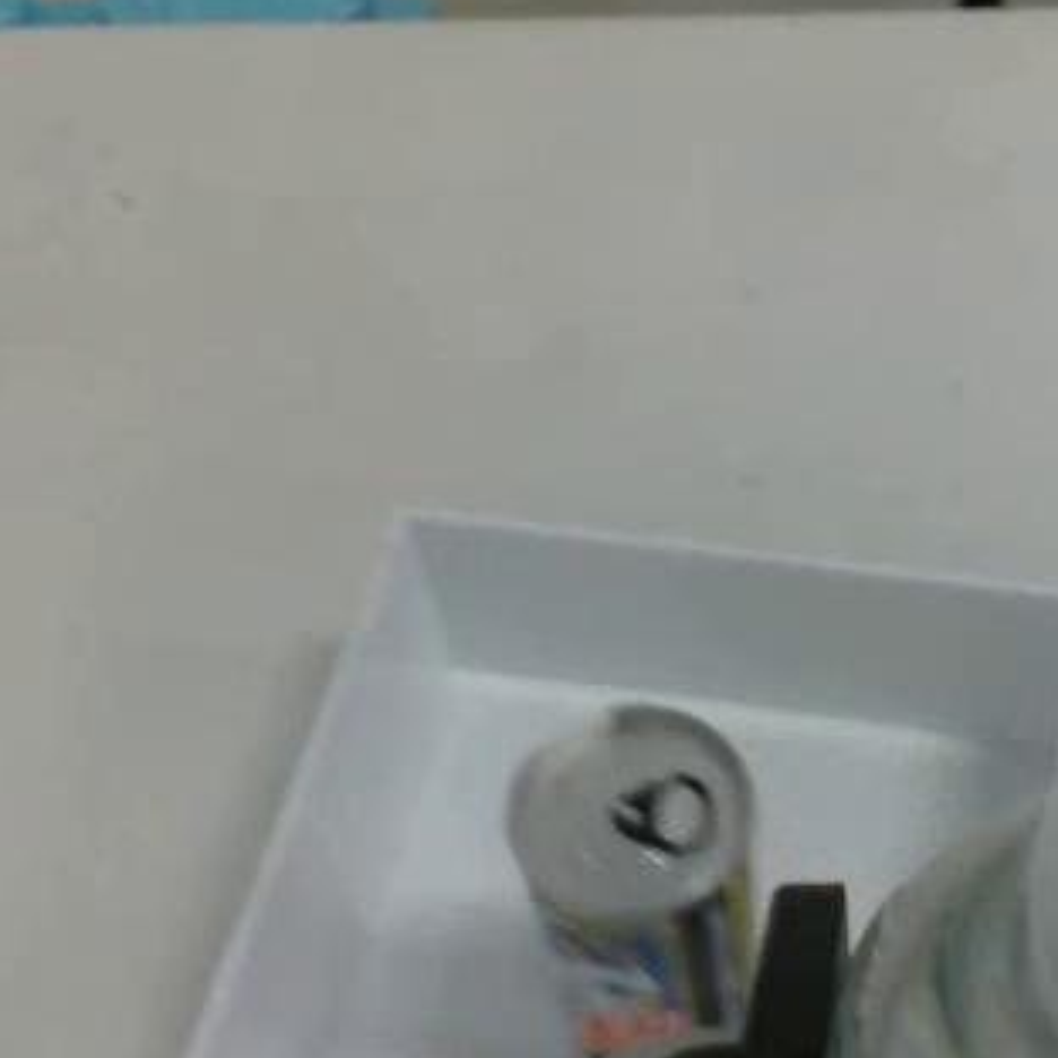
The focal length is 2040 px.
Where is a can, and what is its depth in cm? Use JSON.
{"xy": [629, 822], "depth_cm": 43.5}
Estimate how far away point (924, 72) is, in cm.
75.6
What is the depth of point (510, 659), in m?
0.594
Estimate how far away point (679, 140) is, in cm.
74.0
